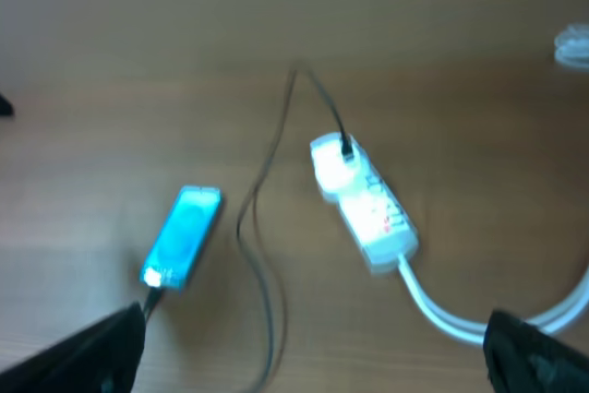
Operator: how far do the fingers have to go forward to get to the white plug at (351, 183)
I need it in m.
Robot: Depth-wise, along the approach, the white plug at (351, 183) lies in front of the fingers by 0.337 m.
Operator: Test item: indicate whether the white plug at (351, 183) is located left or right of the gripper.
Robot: The lateral correction needed for the white plug at (351, 183) is to the right.
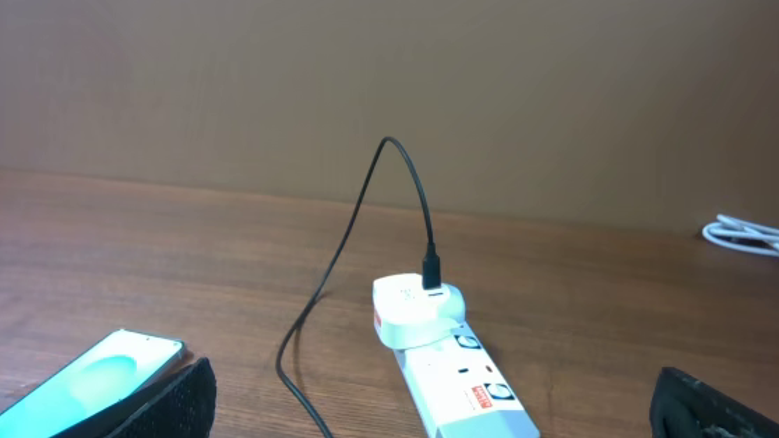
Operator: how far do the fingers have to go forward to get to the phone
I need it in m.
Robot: Depth-wise, along the approach, the phone lies in front of the fingers by 0.197 m.
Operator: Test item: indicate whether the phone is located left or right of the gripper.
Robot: The lateral correction needed for the phone is to the left.
